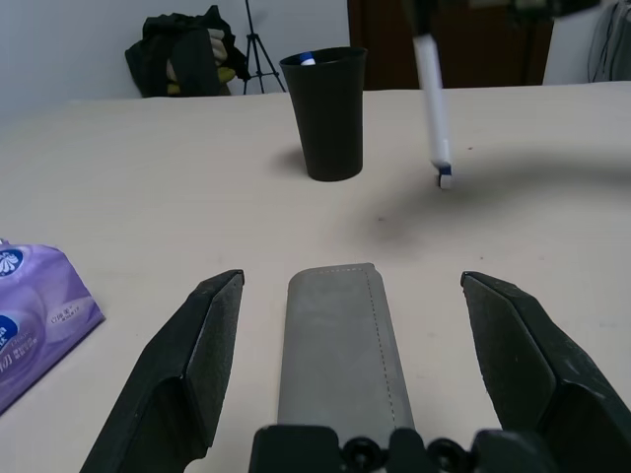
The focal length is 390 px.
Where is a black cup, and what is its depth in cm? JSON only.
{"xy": [327, 88], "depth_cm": 34.1}
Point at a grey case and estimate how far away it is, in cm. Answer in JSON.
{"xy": [342, 383], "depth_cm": 17.2}
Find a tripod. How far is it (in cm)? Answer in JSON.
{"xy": [252, 38], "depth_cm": 224.7}
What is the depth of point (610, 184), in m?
0.323
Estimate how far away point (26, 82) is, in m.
1.337
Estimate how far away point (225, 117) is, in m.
0.681
